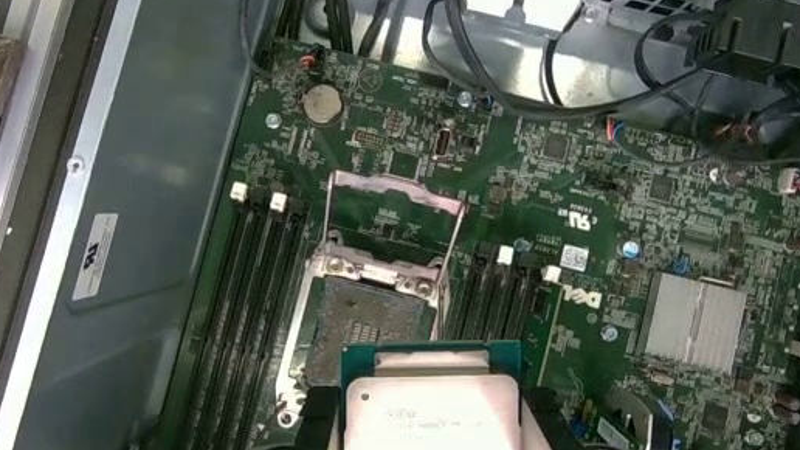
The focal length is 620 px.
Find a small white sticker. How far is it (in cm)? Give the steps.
Pixel: (93, 244)
Opposite edges: (83, 299), (106, 213)
Size in the image = √((106 − 83)² + (299 − 213)²) = 89 px
Actual size ≈ 3.1 cm
Distance = focal length × actual size ÷ size in the image = 620 × 3.1 ÷ 89 = 21.6 cm
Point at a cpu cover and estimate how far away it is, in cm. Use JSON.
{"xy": [399, 188], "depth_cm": 31.9}
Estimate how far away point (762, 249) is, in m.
0.313
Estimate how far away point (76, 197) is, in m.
0.172
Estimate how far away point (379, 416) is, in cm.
15.0
